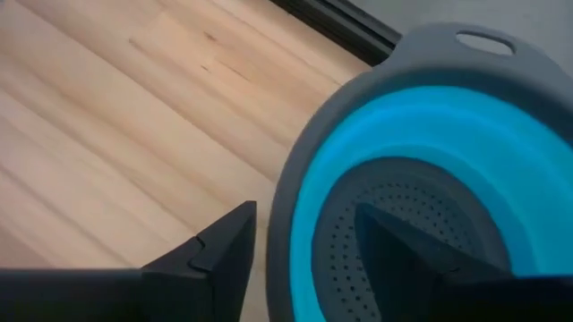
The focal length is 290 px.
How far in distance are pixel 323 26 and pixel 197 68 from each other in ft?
0.370

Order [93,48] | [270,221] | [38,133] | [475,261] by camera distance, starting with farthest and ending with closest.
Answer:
1. [93,48]
2. [38,133]
3. [270,221]
4. [475,261]

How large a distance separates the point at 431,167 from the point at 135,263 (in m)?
0.188

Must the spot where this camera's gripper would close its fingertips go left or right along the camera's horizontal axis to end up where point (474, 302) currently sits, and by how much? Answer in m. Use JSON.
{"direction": "right", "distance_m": 0.022}

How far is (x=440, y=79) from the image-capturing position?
0.147 meters

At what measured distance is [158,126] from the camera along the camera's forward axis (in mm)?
199

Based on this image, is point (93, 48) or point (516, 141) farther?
point (93, 48)

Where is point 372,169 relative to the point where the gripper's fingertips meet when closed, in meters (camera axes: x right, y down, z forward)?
(0.043, -0.014, 0.069)

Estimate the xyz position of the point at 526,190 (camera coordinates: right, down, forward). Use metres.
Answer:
(0.134, 0.016, 0.158)

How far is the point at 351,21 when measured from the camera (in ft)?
0.791

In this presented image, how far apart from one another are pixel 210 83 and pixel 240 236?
163 millimetres

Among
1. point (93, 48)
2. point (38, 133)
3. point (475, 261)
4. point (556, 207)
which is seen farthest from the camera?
point (93, 48)

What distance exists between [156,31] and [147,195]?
130 mm

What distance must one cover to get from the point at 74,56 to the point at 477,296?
262mm

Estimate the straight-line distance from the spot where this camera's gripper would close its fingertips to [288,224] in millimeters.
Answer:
10

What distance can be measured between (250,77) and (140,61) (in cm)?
8.1

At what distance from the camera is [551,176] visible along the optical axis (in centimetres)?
15.1

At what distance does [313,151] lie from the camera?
0.121m

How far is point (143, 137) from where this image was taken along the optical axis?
0.640 ft

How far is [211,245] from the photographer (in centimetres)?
6.9

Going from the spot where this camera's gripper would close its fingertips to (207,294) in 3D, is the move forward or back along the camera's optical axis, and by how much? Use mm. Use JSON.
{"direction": "back", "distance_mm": 52}

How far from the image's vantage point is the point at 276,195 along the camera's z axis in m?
0.114

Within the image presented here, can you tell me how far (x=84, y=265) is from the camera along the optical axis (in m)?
0.165

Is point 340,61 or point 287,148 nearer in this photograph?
point 287,148

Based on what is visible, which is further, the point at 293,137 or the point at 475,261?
the point at 293,137

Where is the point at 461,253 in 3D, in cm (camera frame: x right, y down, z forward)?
(4.1, 2.1, 6.7)

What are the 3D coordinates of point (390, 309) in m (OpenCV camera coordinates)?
(0.029, 0.040, 0.078)
